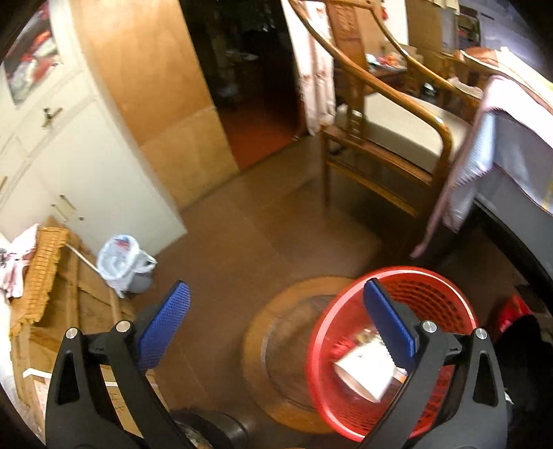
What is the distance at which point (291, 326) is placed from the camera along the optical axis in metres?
0.368

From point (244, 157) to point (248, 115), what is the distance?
91.6 cm

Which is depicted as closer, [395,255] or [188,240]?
[395,255]

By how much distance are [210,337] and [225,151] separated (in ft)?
3.759

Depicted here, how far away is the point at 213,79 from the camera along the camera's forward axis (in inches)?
104.16

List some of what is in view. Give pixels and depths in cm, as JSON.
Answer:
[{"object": "red basket", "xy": [446, 297], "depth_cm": 18.9}, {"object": "cup", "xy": [365, 375], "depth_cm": 19.1}]

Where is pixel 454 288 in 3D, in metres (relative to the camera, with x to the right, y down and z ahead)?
(0.213, 0.080, 0.180)

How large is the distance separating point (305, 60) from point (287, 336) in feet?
5.647

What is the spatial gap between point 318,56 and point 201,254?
5.391 ft

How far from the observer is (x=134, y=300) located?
0.867m

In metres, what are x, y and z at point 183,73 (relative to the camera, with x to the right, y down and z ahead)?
(-0.528, -0.841, 0.900)

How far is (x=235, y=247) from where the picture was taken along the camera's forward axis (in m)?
1.001

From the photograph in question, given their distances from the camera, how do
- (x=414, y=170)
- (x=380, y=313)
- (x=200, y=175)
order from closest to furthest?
1. (x=380, y=313)
2. (x=414, y=170)
3. (x=200, y=175)

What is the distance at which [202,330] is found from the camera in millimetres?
753

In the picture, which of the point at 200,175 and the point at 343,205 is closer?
the point at 343,205

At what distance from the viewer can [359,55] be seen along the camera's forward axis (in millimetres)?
634

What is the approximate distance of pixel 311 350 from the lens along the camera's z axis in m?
0.176

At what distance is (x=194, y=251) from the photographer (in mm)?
1027
